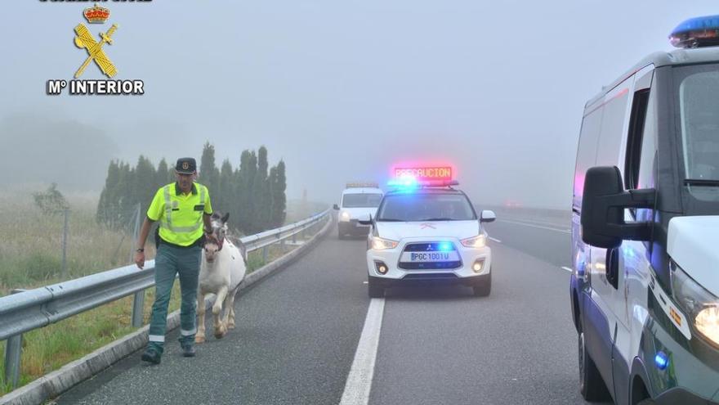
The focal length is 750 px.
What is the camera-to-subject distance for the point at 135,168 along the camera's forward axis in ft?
103

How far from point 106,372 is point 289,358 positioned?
1.77 m

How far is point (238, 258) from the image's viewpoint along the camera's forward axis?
9.78 m

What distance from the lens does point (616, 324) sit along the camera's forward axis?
4.16 m

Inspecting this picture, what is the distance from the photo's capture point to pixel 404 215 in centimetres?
1332

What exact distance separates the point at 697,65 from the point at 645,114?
38 centimetres

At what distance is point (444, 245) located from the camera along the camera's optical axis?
12.1 metres

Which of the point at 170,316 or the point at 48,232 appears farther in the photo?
the point at 48,232

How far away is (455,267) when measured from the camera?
12.0m

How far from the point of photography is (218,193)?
31.8 metres

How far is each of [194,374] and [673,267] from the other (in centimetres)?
505

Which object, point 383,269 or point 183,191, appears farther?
point 383,269

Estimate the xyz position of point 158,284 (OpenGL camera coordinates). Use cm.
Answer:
(-207, -84, -775)

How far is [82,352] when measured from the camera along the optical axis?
7.29m

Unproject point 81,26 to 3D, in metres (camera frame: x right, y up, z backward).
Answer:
(-7.55, 4.77, -20.44)

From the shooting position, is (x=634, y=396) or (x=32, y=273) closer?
(x=634, y=396)

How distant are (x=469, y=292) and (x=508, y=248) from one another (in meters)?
10.9

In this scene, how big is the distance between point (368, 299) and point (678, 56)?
8.91 metres

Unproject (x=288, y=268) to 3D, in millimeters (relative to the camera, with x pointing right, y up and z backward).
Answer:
(-1647, -1525, -17344)

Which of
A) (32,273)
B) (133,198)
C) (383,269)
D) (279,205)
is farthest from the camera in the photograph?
(279,205)

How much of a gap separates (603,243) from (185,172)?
17.2ft

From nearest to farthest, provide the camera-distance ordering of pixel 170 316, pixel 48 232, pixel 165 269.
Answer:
pixel 165 269, pixel 170 316, pixel 48 232

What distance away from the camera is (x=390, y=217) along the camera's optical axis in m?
13.3
